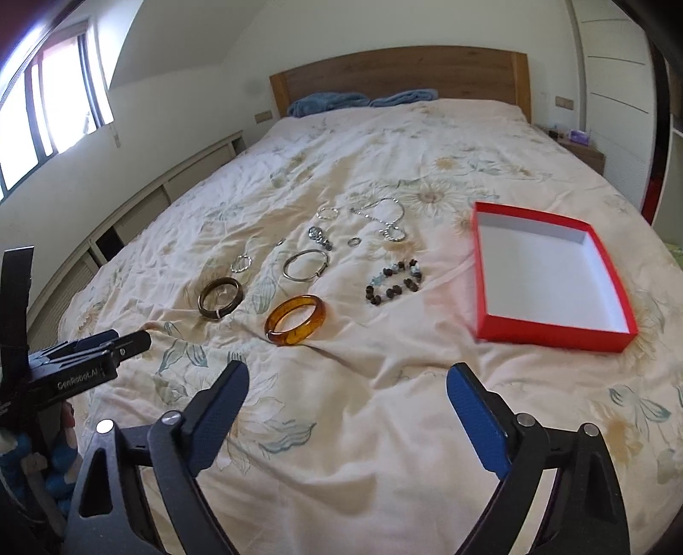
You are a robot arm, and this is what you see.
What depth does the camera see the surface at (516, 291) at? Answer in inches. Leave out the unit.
10.4
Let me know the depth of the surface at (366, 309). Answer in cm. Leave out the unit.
29.9
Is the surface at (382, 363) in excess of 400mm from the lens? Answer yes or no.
no
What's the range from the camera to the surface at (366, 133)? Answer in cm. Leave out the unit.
91.9
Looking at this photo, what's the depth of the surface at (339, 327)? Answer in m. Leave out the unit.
0.286
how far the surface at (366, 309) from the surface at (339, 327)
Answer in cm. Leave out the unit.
3.8
